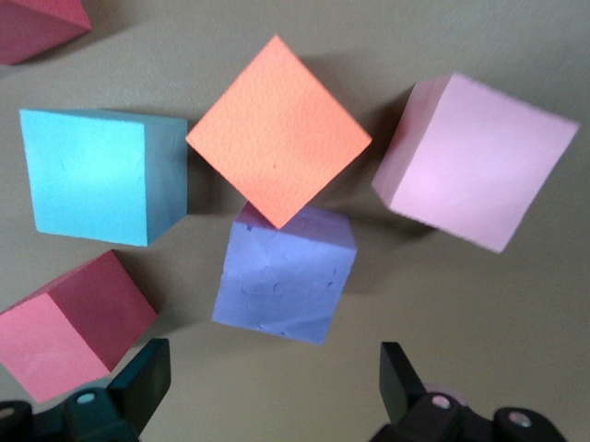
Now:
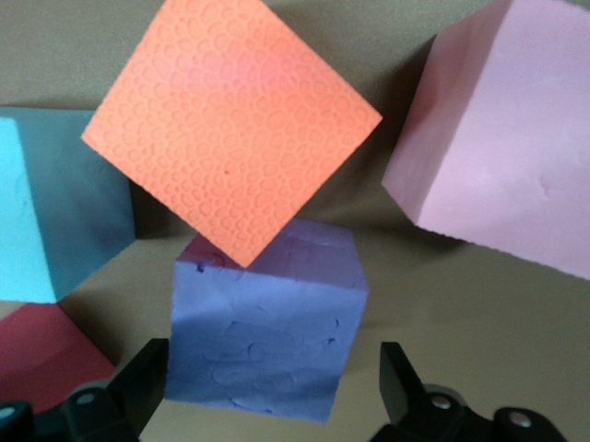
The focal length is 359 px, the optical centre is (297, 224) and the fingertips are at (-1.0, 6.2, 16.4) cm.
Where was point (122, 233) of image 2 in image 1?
[181, 208]
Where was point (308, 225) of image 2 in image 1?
[317, 210]
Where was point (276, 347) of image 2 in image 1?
[293, 286]
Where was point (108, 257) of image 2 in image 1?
[172, 223]
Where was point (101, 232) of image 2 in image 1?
[171, 205]
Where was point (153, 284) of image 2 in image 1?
[195, 249]
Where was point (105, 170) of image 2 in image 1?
[177, 161]
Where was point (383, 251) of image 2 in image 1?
[370, 234]
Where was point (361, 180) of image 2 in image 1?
[358, 181]
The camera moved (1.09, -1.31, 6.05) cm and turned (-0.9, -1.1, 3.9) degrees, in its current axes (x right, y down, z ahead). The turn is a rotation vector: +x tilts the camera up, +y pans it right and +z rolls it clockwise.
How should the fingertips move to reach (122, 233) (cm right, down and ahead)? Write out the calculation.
Match in image 1: (181, 208)
Lens distortion: small
Corrected for the turn = (181, 208) rotated by (0.9, 1.1, -3.9) degrees = (187, 210)
Shift in x = 187 - 122 = 65 px
Pixels from centre = 187 - 297 = -110 px
Depth = (focal length · move right - pixels from centre · move ahead) / shift = (359 · 1.09 - (-110) · 6.05) / 65 = (391.31 - (-665.5)) / 65 = 1056.81 / 65 = 16.3 cm
Right of the camera ≈ -8.1 cm
Down from the camera ≈ 0.4 cm
From the fingertips = (right, down, depth) - fingertips = (-8.1, 0.4, 16.3) - (-1.0, 6.2, 16.4) = (-7.1, -5.8, -0.1) cm
Would the fingertips close on that exact spot? no
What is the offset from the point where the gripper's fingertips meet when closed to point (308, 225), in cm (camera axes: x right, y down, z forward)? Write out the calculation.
Match in image 1: (317, 210)
Lens distortion: small
Corrected for the turn = (317, 210) rotated by (0.9, 1.1, -3.9) degrees = (323, 203)
Shift in y = 203 - 225 = -22 px
Pixels from centre = 203 - 224 = -21 px
Depth = (focal length · move down - pixels from centre · move ahead) / shift = (359 · (-1.31) - (-21) · 6.05) / (-22) = (-470.29 - (-127.05)) / (-22) = -343.24 / (-22) = 15.6 cm
Right of the camera = (x - centre x) · depth / focal length = (308 - 297) · 15.6 / 359 = 0.5 cm
Down from the camera = (y - centre y) · depth / focal length = (225 - 224) · 15.6 / 359 = 0.0 cm
From the fingertips = (right, down, depth) - fingertips = (0.5, 0.0, 15.6) - (-1.0, 6.2, 16.4) = (1.5, -6.2, -0.8) cm
Would the fingertips close on that exact spot? no
